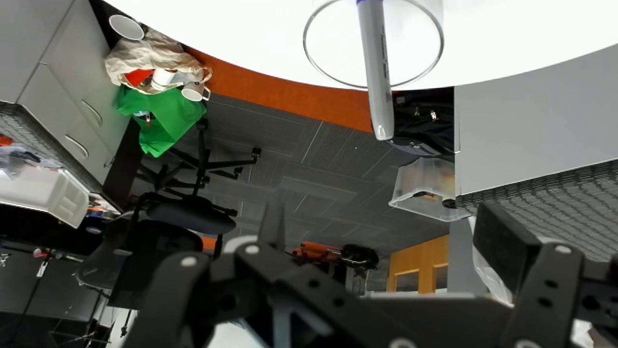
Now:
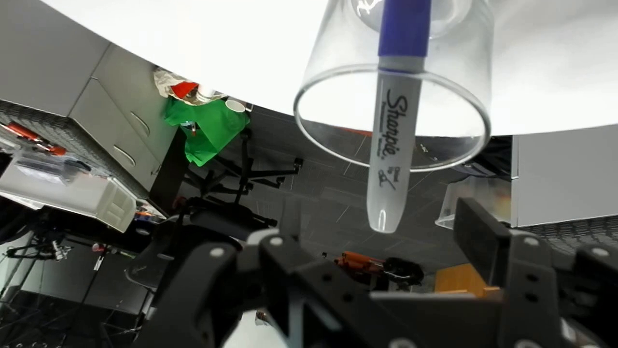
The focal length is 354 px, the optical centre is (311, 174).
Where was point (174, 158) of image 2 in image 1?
[127, 151]
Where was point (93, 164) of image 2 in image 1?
[43, 155]
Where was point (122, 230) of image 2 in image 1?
[75, 225]
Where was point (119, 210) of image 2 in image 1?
[71, 204]
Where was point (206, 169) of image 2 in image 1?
[159, 163]
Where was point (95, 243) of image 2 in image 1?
[37, 249]
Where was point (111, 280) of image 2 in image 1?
[56, 287]
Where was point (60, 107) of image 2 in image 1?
[8, 94]
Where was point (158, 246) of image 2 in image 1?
[111, 245]
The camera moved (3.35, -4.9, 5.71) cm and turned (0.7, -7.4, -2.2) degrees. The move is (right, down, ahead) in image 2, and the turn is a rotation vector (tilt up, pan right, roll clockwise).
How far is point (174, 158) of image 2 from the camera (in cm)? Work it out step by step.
In image 1: (127, 151)
Lens distortion: small
With the camera's turn undone = (127, 151) rotated by (-0.7, 7.4, 2.2) degrees = (183, 151)
Shift in x = 183 - 174 = 9 px, too small to triangulate
Depth by eye ≈ 212.6 cm
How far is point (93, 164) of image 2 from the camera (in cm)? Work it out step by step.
In image 1: (43, 155)
Lens distortion: small
With the camera's turn undone = (43, 155) rotated by (-0.7, 7.4, 2.2) degrees = (110, 152)
Shift in x = 110 - 93 = 17 px
Pixels from centre = 110 - 311 = -201 px
Depth = (focal length * move right - pixels from centre * move ahead) / shift = (354 * 3.35 - (-201) * 5.71) / 17 = (1185.9 - (-1147.71)) / 17 = 2333.61 / 17 = 137.3 cm
